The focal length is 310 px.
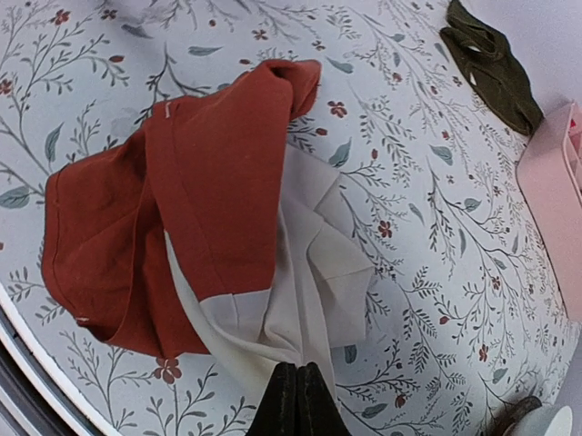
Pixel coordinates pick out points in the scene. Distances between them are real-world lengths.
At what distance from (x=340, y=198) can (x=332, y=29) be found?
17.3 centimetres

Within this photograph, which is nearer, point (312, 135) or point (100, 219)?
point (100, 219)

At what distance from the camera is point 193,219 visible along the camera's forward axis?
12.6 cm

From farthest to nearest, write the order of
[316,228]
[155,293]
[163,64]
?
1. [163,64]
2. [316,228]
3. [155,293]

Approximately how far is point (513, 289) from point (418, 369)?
168 millimetres

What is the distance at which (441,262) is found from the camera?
25.0 centimetres

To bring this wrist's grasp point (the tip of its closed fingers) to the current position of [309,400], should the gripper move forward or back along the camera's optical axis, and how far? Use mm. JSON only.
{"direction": "back", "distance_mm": 24}

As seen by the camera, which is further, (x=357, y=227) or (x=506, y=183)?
(x=506, y=183)

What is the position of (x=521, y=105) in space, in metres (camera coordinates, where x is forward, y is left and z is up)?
(0.365, -0.351, 0.169)

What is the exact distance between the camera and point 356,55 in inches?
10.42

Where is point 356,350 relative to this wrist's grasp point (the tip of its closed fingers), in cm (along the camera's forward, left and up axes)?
(11.3, -4.5, -4.5)

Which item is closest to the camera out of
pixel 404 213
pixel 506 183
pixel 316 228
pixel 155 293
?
pixel 155 293

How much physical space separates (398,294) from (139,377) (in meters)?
0.19

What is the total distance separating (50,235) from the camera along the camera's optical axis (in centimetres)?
14.8

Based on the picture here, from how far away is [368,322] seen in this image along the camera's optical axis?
214 millimetres

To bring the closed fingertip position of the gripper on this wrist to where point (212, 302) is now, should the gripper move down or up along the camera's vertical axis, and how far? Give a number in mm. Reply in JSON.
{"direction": "up", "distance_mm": 19}

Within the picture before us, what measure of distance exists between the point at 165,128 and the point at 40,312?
0.14 meters

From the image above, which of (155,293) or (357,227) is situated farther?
(357,227)

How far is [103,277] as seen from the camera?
14.4cm

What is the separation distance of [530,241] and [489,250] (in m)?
0.11

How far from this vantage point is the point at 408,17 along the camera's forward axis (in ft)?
1.04

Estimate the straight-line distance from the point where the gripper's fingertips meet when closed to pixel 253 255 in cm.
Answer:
4.9

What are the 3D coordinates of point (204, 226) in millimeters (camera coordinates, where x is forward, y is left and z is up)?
(125, 37, -5)

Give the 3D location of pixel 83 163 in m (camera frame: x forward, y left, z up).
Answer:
(0.153, 0.125, 0.031)

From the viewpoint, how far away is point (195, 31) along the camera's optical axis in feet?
0.69

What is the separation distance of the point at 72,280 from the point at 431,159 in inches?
11.76

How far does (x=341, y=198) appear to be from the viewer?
22.6cm
